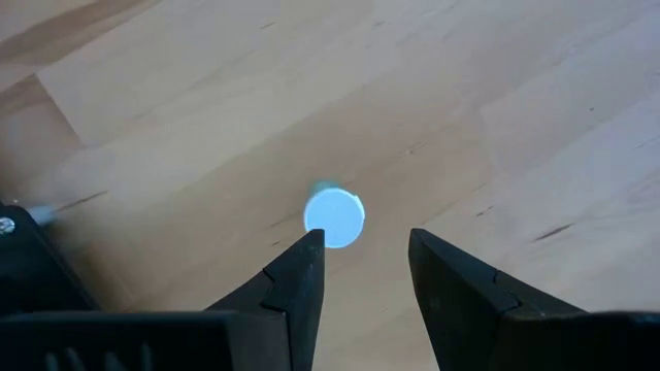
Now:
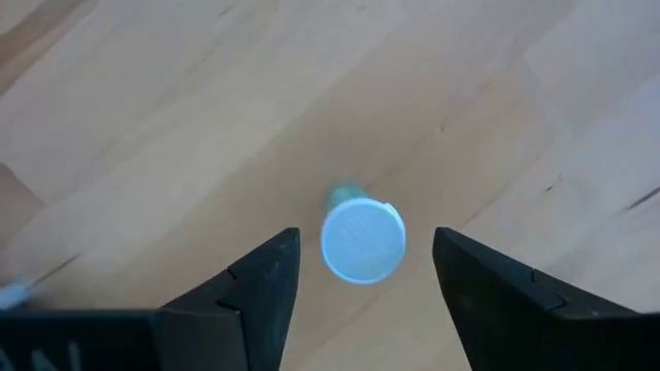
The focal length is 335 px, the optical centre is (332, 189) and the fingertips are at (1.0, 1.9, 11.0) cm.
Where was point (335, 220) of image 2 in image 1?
[316, 202]
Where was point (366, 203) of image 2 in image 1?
[341, 192]
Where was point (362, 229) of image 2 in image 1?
[335, 211]
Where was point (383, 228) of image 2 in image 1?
[349, 212]
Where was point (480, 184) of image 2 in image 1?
[431, 199]
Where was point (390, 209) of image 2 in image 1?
[357, 200]
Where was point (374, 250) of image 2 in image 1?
[340, 227]
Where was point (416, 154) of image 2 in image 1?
[387, 166]
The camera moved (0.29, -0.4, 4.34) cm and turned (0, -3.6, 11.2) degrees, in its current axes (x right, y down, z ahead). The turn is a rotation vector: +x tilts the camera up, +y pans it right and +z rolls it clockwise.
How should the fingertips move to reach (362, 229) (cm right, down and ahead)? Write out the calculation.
Same point in image 1: (335, 211)
Lens distortion: small
Without the rotation = (335, 211) rotated by (0, 3.6, -11.2) degrees = (360, 208)
Parallax in y = 208 - 229 = -21 px
Pixels from centre = 208 - 189 = 19 px
Depth = (focal length · move down - pixels from centre · move ahead) / parallax = (335 · (-0.4) - 19 · 4.34) / (-21) = (-134 - 82.46) / (-21) = -216.46 / (-21) = 10.3 cm
Right of the camera = (x - centre x) · depth / focal length = (362 - 332) · 10.3 / 335 = 0.9 cm
Down from the camera = (y - centre y) · depth / focal length = (229 - 189) · 10.3 / 335 = 1.2 cm
Offset = (right, down, depth) - fingertips = (0.9, 1.2, 10.3) - (1.0, 1.9, 11.0) = (-0.1, -0.7, -0.7) cm
Would closing now pinch that exact spot? yes
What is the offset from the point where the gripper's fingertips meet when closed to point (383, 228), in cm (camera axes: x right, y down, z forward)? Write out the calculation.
Same point in image 1: (349, 212)
Lens distortion: small, but there's too little parallax to triangulate reliably
Depth ≈ 10.3 cm
Right of the camera = (x - centre x) · depth / focal length = (383 - 332) · 10.3 / 335 = 1.6 cm
Down from the camera = (y - centre y) · depth / focal length = (228 - 189) · 10.3 / 335 = 1.2 cm
Offset = (right, down, depth) - fingertips = (1.6, 1.2, 10.3) - (1.0, 1.9, 11.0) = (0.6, -0.7, -0.7) cm
Would closing now pinch that exact spot? yes
